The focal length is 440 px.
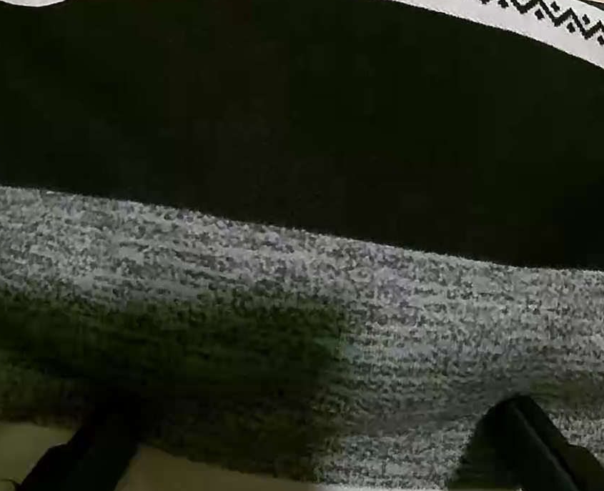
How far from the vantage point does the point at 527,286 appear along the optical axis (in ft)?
0.305

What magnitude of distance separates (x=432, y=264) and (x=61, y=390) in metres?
0.095

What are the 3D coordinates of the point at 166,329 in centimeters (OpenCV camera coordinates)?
(-2.9, 1.8, 9.0)

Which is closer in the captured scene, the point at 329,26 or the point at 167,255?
the point at 167,255

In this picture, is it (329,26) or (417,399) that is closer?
(417,399)

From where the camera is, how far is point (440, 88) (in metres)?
0.113

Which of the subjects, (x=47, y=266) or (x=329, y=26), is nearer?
(x=47, y=266)

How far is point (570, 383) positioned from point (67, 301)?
0.124 m

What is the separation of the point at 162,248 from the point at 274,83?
0.053m

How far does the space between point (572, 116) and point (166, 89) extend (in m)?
0.119

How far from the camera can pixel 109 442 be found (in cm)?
8.4

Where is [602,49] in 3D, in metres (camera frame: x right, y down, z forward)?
(0.105, -0.071, 0.117)

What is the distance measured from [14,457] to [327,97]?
5.07 inches

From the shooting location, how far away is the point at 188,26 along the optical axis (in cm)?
11.5

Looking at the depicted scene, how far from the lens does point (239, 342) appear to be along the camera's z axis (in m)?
0.089

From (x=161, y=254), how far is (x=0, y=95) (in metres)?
0.084

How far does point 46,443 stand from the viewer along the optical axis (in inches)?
3.67

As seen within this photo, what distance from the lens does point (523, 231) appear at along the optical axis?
10.4cm

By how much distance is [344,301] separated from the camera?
8.9 centimetres

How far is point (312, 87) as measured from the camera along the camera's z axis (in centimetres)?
11.1

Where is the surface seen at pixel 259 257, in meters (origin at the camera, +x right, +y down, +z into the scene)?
(-0.009, 0.002, 0.090)
